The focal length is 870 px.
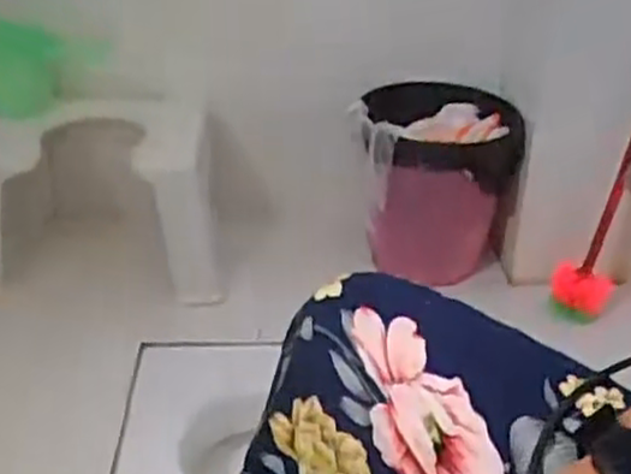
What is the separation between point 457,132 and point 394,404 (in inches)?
37.68

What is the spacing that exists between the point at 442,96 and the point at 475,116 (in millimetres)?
63

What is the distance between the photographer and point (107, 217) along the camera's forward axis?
1417 millimetres

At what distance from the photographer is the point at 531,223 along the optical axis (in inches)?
59.30

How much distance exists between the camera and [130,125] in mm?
1468

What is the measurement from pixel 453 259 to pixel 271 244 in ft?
1.338

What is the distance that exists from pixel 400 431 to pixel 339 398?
4.5 centimetres

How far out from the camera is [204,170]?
1.579 m

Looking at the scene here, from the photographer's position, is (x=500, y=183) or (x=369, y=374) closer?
(x=369, y=374)

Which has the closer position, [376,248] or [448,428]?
[448,428]

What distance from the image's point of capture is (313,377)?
527mm

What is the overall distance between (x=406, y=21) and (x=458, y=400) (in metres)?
0.685

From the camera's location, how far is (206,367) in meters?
1.280

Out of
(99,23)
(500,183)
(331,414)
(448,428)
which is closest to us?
(448,428)

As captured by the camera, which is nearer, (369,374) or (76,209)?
(369,374)

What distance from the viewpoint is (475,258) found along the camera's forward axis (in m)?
1.559

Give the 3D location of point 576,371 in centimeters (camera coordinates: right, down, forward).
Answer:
(14.5, 7.4, 47.8)

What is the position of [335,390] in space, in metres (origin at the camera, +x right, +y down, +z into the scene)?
(0.012, 0.091, 0.513)

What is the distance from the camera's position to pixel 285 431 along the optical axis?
1.821 ft

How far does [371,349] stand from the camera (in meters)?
0.498

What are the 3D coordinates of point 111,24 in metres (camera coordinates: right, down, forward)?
(-0.292, -0.304, 1.259)

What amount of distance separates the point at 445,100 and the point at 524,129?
138mm

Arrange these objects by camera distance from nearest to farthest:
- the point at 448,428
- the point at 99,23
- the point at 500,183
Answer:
the point at 448,428, the point at 99,23, the point at 500,183
